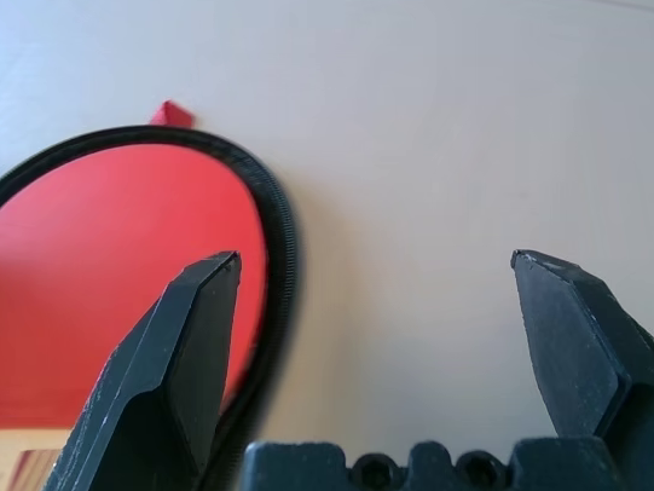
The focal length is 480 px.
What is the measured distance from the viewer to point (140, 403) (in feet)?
0.258

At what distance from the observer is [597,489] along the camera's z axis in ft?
0.182

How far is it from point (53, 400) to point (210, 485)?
0.074 metres

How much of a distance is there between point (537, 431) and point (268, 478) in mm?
147

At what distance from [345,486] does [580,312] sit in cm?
5.8

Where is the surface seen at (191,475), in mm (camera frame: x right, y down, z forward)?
(-26, 44, 92)

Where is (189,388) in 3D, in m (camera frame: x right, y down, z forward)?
(-0.026, 0.027, 0.089)

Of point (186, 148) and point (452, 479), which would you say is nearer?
point (452, 479)

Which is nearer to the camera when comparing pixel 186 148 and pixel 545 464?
pixel 545 464

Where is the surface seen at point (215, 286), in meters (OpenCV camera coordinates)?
(-0.025, 0.009, 0.110)

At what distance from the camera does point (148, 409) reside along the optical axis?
8.0cm

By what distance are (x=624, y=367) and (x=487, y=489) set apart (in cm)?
3.4

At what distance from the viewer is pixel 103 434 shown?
0.071m

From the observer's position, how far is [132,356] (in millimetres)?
85

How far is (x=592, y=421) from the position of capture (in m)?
0.082

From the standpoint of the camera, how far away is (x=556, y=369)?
3.80 inches

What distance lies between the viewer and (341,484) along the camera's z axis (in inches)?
2.27

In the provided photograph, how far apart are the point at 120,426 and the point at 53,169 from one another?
0.764 ft

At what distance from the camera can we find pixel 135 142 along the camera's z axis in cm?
26.6

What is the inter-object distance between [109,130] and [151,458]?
23.4cm
